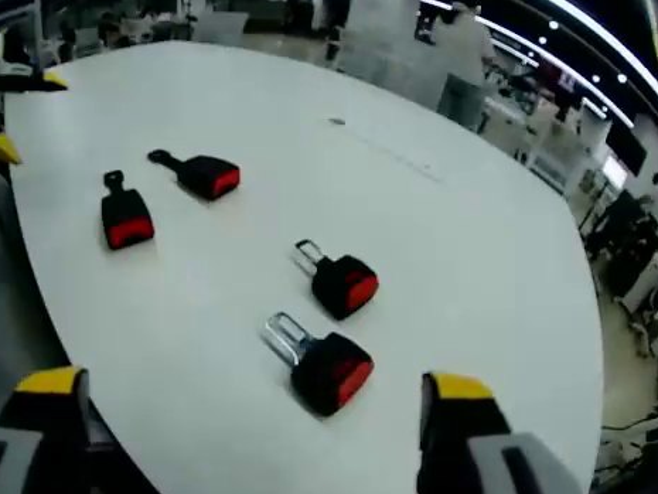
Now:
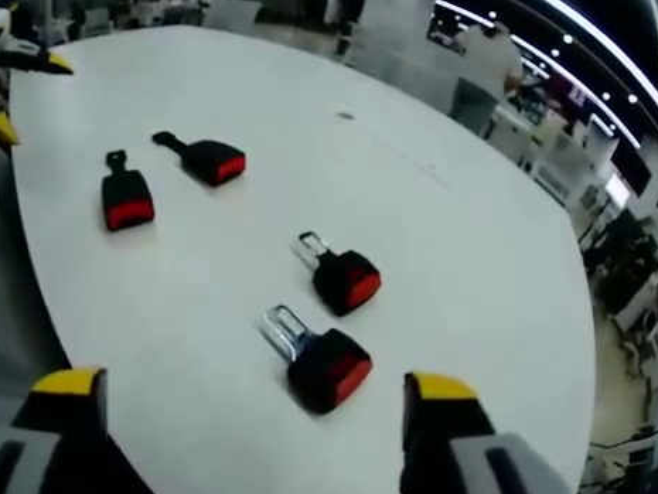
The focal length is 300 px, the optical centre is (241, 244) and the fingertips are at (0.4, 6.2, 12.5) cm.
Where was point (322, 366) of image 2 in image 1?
[324, 369]
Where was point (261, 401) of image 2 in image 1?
[265, 406]
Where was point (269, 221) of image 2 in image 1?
[266, 232]
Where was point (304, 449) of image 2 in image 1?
[311, 451]
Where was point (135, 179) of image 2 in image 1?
[133, 198]
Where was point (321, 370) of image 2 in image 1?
[324, 373]
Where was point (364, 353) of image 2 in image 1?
[365, 354]
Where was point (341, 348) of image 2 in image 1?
[342, 351]
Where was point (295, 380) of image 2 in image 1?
[298, 384]
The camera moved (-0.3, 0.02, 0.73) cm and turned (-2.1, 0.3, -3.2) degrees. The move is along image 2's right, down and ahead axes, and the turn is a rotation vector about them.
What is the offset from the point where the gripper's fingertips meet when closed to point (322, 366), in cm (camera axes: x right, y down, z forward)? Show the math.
Match in image 1: (324, 369)
Lens distortion: too large to triangulate
Estimated depth ~ 18.3 cm
Right of the camera ~ 5.3 cm
Down from the camera ~ 8.1 cm
Offset = (right, down, depth) - fingertips = (5.3, 8.1, 18.3) - (0.4, 6.2, 12.5) = (4.9, 1.9, 5.8) cm
Would the fingertips close on that exact spot? no
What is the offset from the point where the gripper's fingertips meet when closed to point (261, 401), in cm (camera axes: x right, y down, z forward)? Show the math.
Match in image 1: (265, 406)
Lens distortion: too large to triangulate
Estimated depth ~ 18.6 cm
Right of the camera ~ 1.3 cm
Down from the camera ~ 10.7 cm
Offset = (right, down, depth) - fingertips = (1.3, 10.7, 18.6) - (0.4, 6.2, 12.5) = (0.9, 4.5, 6.1) cm
Would the fingertips close on that exact spot? no
